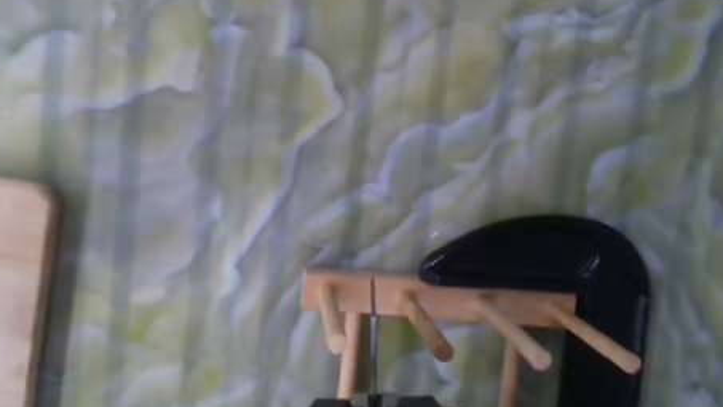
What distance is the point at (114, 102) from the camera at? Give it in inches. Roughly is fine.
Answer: 15 inches
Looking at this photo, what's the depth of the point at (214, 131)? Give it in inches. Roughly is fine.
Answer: 15 inches
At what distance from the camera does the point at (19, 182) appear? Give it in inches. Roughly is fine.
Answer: 14 inches
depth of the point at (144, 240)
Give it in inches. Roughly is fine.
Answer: 15 inches
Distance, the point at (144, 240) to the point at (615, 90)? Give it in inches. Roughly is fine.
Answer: 11 inches
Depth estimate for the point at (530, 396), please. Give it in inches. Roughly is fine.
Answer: 17 inches
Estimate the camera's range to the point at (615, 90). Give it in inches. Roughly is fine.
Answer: 16 inches
